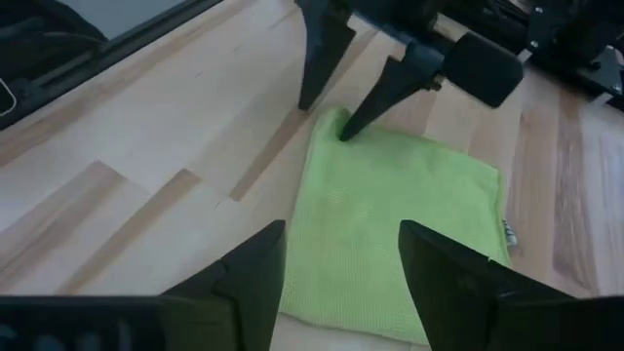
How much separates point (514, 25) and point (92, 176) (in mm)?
495

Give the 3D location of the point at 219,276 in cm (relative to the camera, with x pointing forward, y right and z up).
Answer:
(6.6, -2.0, -2.1)

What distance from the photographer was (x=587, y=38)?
14.68 inches

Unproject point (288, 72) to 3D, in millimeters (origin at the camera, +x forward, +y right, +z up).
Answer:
(280, -23, 93)

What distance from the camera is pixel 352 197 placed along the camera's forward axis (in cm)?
22.8

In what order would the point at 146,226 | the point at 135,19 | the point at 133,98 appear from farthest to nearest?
1. the point at 135,19
2. the point at 133,98
3. the point at 146,226

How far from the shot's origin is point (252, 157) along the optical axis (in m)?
0.224

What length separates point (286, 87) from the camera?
0.270m

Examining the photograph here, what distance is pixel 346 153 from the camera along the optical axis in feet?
0.813

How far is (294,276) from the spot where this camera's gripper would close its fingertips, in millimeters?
91

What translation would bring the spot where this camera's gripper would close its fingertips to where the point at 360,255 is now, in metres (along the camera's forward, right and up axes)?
(0.096, 0.019, -0.032)

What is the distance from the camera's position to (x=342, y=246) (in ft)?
0.675

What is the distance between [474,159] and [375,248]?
0.459 feet

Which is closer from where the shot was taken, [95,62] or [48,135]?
[48,135]

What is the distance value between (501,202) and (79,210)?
30.1 cm

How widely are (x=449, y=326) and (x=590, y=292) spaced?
24.5 centimetres

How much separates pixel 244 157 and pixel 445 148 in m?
0.175

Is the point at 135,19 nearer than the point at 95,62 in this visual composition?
No

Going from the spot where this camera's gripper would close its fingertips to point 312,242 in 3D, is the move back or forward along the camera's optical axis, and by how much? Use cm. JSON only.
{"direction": "forward", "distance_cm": 9.3}

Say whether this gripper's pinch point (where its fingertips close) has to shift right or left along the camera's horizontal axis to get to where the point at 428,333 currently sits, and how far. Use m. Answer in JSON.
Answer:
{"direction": "right", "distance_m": 0.021}

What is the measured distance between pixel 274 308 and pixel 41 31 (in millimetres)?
232

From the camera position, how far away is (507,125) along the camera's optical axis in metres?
0.324

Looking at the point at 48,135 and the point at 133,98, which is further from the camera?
the point at 133,98

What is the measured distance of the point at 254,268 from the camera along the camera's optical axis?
7.0cm

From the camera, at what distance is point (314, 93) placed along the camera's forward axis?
245 millimetres

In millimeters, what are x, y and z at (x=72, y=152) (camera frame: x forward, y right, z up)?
(193, -148, 15)

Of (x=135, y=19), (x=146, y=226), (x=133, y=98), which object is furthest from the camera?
(x=135, y=19)
